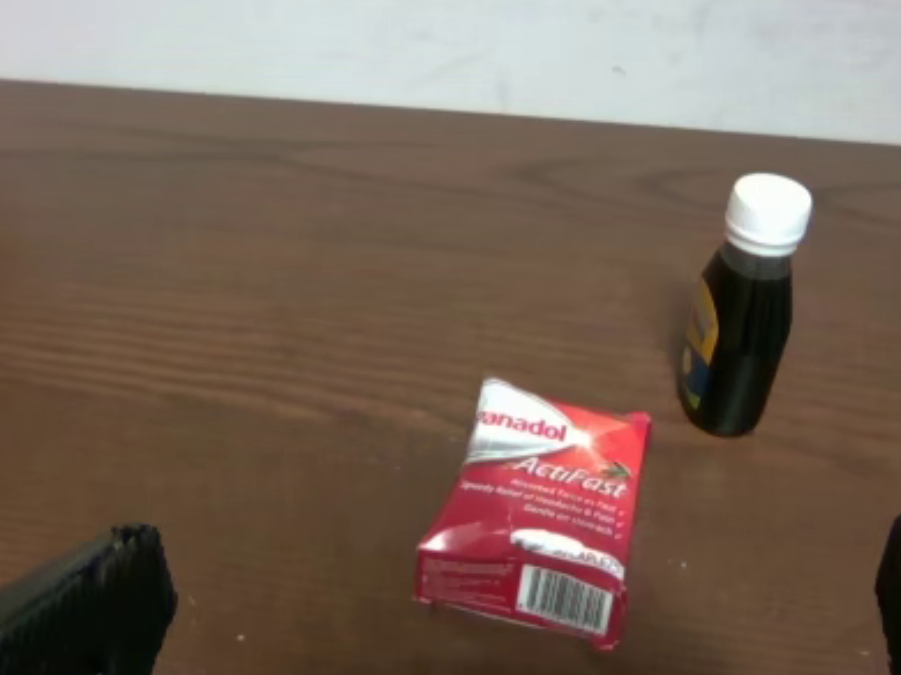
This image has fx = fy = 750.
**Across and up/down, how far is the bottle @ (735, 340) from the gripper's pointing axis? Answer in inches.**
Right 3.6 inches and down 2.9 inches

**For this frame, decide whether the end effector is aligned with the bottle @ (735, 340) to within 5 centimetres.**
No

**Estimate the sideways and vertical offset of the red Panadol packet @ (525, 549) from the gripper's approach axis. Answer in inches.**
Right 0.3 inches and down 4.2 inches

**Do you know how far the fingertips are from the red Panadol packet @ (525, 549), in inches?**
6.0 inches

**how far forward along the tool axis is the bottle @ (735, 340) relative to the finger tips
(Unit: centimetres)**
18.7 centimetres

